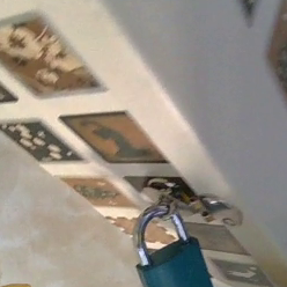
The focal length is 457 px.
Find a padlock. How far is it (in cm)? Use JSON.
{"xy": [174, 277], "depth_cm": 16.0}
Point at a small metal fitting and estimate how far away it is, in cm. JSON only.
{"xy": [191, 204], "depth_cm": 15.6}
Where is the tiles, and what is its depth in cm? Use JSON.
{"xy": [29, 53], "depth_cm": 11.1}
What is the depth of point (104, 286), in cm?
21.4
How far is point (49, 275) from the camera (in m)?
0.186
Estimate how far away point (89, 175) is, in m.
0.174
